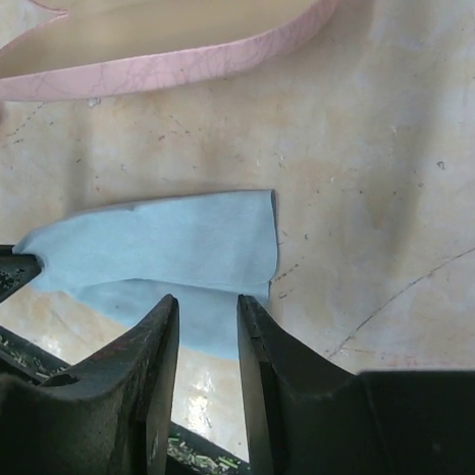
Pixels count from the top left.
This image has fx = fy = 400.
| hand lateral shift for the small light blue cloth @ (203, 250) | Left: 0.4 cm. |
| fingertips to the small light blue cloth along approach axis | 3.6 cm. |
